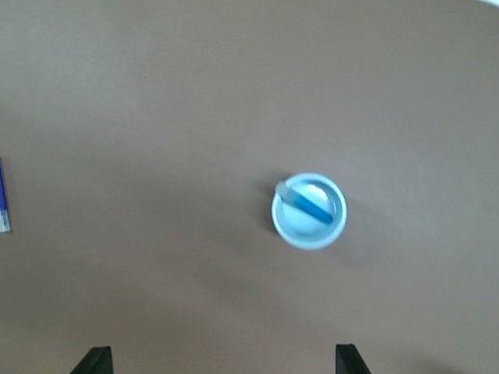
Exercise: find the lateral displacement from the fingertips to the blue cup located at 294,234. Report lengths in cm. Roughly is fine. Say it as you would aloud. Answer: Right: eight centimetres
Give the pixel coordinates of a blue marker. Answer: 309,205
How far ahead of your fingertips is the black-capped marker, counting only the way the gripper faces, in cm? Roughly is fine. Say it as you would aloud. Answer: No black-capped marker in view
